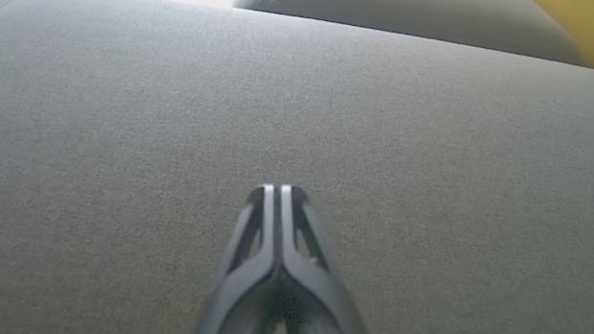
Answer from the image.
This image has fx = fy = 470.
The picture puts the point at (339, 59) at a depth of 424 millimeters.
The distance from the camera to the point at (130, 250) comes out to 227 millimeters.
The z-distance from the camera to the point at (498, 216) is 291 millimeters.
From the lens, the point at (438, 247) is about 265 millimeters away.
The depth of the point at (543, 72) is 488 millimeters.
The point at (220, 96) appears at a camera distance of 336 millimeters.
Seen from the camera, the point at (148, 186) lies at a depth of 258 millimeters.
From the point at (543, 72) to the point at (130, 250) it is 446 millimeters.
